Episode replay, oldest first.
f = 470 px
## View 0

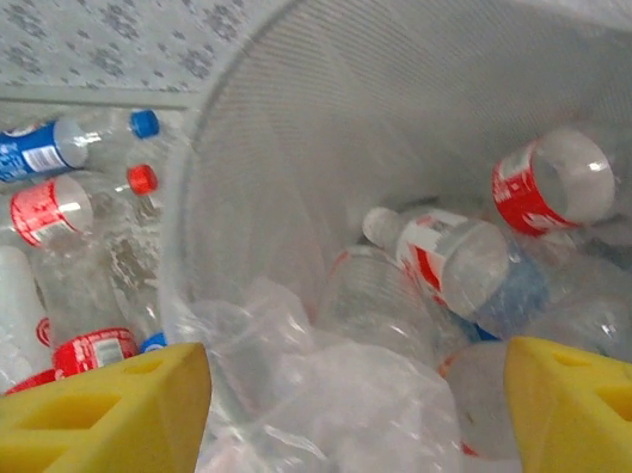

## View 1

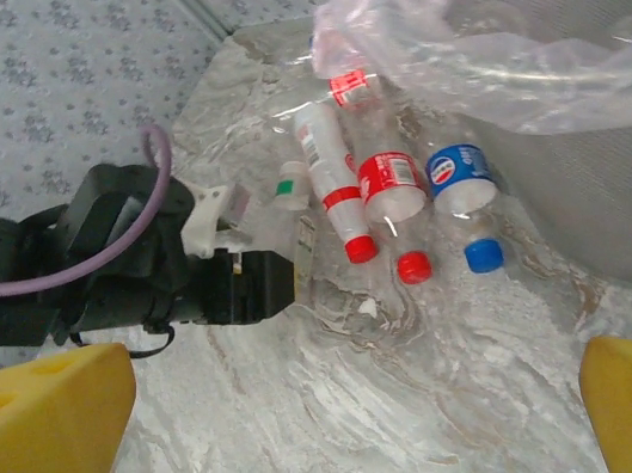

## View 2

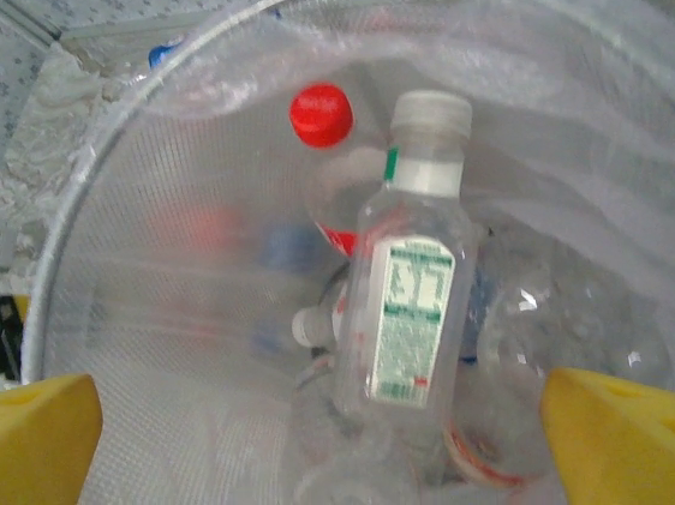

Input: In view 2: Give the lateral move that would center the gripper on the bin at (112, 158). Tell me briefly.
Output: Probably 4.0 inches left.
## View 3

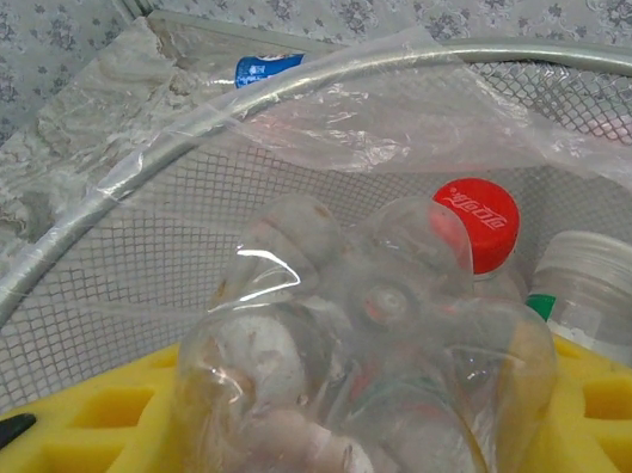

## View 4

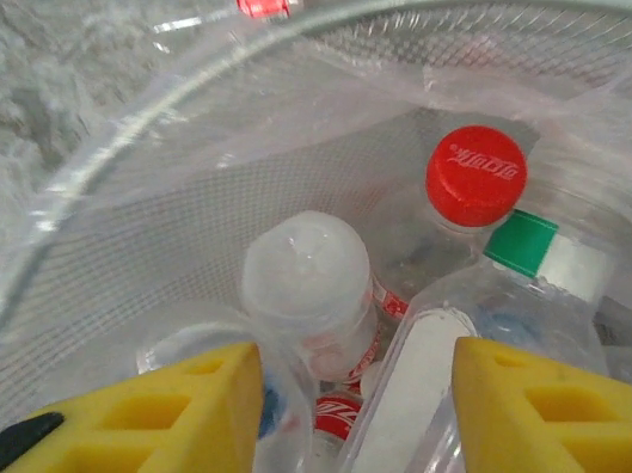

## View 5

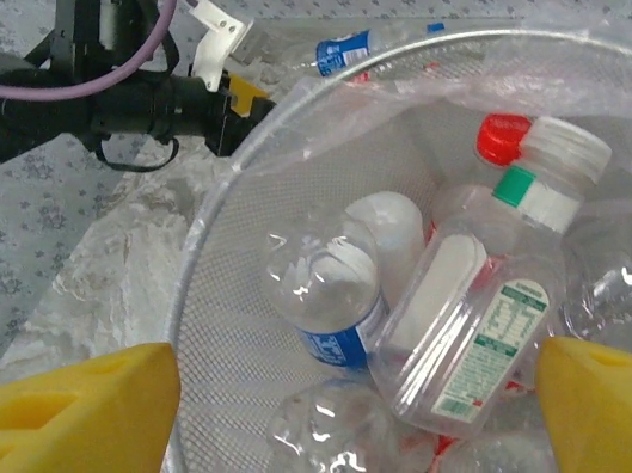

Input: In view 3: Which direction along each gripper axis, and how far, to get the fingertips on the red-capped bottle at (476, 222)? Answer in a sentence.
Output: Go 1.4 inches right, 0.1 inches up and 2.1 inches forward.
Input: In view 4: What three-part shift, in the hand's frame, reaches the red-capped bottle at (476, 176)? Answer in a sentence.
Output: Go 1.5 inches right, 0.5 inches up and 2.4 inches forward.
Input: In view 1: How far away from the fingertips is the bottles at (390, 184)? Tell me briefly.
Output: 14.1 inches from the fingertips.
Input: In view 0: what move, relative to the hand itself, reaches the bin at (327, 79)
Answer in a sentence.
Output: Move 0.6 inches left, 0.6 inches up and 7.5 inches forward.
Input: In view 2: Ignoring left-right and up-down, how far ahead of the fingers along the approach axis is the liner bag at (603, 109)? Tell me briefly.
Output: About 3.1 inches.
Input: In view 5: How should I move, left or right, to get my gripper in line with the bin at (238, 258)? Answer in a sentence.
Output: Pretty sure it's left.
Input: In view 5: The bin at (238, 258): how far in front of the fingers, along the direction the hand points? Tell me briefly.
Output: Approximately 5.4 inches.
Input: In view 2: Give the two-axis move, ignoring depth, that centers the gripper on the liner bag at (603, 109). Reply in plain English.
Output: Needs 3.6 inches right and 1.6 inches up to point at the liner bag at (603, 109).
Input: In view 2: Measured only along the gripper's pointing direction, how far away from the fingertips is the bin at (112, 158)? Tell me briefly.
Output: 6.1 inches more.
